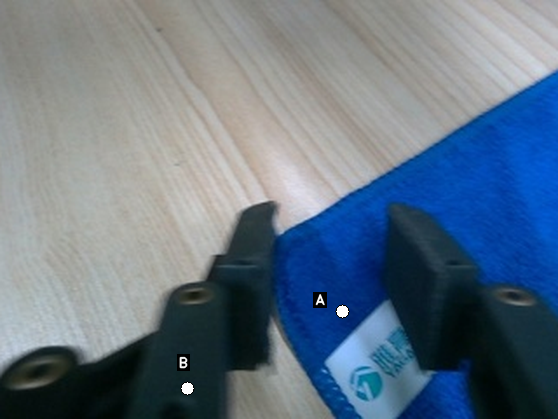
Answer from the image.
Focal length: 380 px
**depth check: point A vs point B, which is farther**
point A

